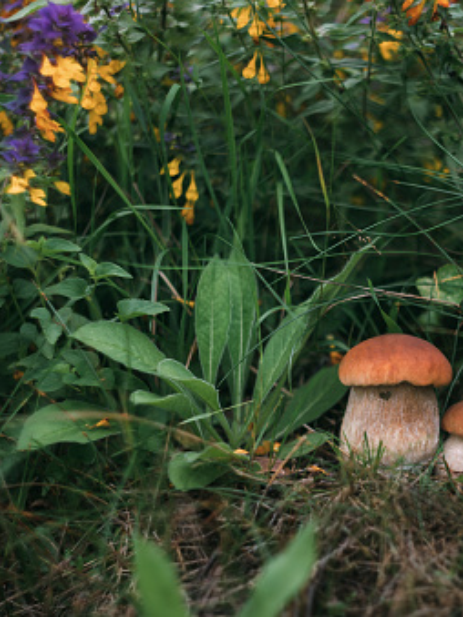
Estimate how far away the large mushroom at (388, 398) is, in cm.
69.2
